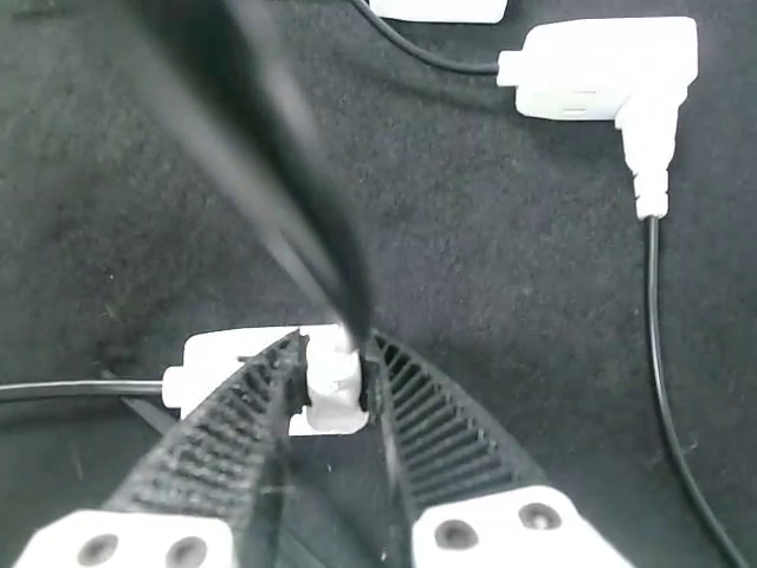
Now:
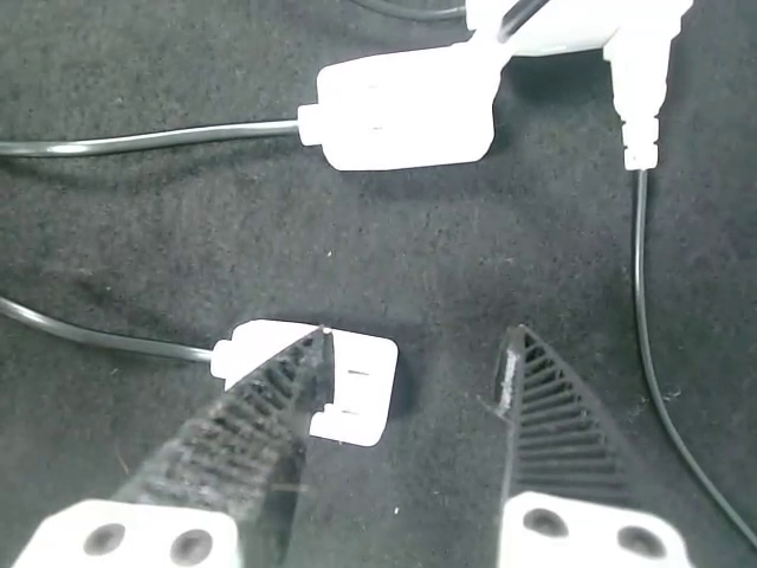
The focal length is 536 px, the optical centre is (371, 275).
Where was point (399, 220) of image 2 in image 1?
[419, 242]
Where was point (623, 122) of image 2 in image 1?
[635, 176]
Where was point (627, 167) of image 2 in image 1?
[639, 216]
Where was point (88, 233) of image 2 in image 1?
[105, 218]
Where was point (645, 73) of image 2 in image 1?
[655, 132]
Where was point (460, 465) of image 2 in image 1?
hidden
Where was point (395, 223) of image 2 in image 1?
[415, 244]
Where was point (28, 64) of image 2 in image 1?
[91, 67]
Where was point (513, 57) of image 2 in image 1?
[535, 117]
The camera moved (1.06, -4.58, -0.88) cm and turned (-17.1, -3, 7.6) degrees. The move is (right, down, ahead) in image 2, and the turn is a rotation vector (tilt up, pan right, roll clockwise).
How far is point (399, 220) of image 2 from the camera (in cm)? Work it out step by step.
Match in image 1: (419, 242)
Lens distortion: small
Without the rotation = (419, 242) rotated by (17.1, 3, -7.6) degrees = (436, 64)
Disparity in y = 64 - 220 = -156 px
Pixels from centre = 64 - 275 = -211 px
Depth = (focal length · move down - pixels from centre · move ahead) / disparity = (536 · (-4.58) - (-211) · (-0.88)) / (-156) = (-2454.88 - 185.68) / (-156) = -2640.56 / (-156) = 16.9 cm
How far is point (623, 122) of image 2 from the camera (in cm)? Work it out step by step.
Match in image 1: (635, 176)
Lens distortion: small
Without the rotation = (635, 176) rotated by (17.1, 3, -7.6) degrees = (677, -54)
Disparity in y = -54 - 122 = -176 px
Pixels from centre = -54 - 275 = -329 px
Depth = (focal length · move down - pixels from centre · move ahead) / disparity = (536 · (-4.58) - (-329) · (-0.88)) / (-176) = (-2454.88 - 289.52) / (-176) = -2744.4 / (-176) = 15.6 cm
